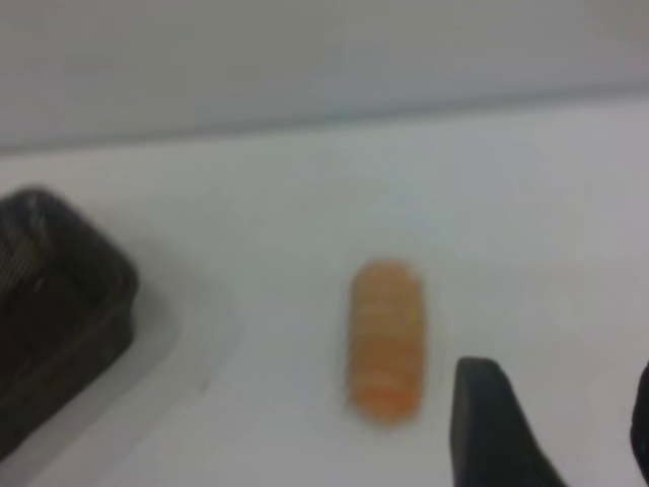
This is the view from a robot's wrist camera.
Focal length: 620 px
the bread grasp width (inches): 2.4
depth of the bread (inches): 18.9
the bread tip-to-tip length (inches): 5.4
